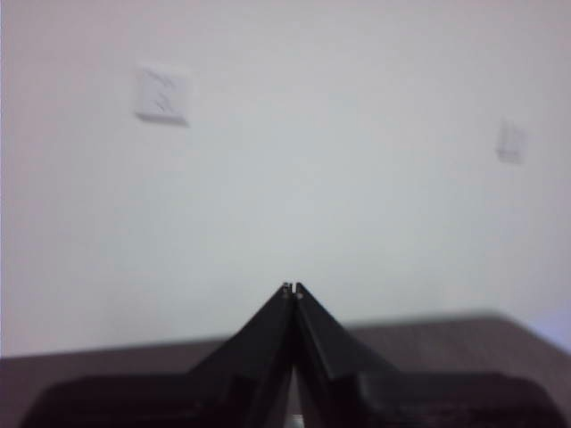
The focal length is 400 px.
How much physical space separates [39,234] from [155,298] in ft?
0.795

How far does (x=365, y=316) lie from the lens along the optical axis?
3.423 ft

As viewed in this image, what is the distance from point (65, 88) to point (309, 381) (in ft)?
2.528

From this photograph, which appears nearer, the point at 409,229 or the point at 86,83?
the point at 86,83

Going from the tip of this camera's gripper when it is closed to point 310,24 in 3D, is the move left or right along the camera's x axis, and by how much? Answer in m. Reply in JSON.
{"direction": "right", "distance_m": 0.037}

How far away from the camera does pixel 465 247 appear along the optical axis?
43.00 inches

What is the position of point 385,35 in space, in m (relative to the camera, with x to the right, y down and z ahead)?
(0.207, -0.397, 0.899)

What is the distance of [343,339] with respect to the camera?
92 mm

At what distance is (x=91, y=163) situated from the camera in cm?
74.1

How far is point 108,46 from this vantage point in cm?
71.3

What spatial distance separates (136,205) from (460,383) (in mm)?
796

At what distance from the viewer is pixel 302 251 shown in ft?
3.053

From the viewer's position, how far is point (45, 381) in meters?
0.695

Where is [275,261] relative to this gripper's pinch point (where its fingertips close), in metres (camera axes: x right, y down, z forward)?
(-0.038, 0.080, 0.777)

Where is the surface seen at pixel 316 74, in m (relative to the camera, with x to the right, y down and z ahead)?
(0.051, -0.297, 0.859)

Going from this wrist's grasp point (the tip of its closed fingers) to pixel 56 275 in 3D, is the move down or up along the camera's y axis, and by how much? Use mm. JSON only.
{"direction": "down", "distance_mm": 86}

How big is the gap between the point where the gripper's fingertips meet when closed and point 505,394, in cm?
8.4

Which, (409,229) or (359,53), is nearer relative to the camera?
(359,53)

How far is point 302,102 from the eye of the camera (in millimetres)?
859

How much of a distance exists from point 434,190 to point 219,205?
54.2cm

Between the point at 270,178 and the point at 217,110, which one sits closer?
the point at 217,110

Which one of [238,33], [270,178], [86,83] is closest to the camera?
[86,83]

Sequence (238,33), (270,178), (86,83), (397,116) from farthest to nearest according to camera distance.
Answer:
1. (397,116)
2. (270,178)
3. (238,33)
4. (86,83)

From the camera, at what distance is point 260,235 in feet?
2.903

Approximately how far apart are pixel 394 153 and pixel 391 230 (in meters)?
0.188

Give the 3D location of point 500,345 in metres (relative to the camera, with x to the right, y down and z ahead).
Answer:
(0.513, 0.324, 1.005)

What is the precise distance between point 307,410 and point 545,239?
131.7cm
